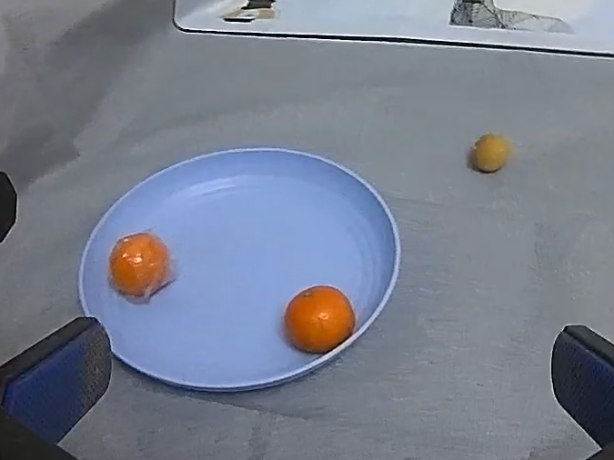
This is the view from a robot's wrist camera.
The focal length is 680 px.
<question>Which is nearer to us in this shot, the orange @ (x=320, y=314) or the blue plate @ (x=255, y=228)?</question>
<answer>the orange</answer>
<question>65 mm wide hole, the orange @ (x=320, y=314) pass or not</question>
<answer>yes</answer>
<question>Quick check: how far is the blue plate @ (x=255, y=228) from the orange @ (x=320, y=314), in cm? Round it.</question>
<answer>11 cm</answer>
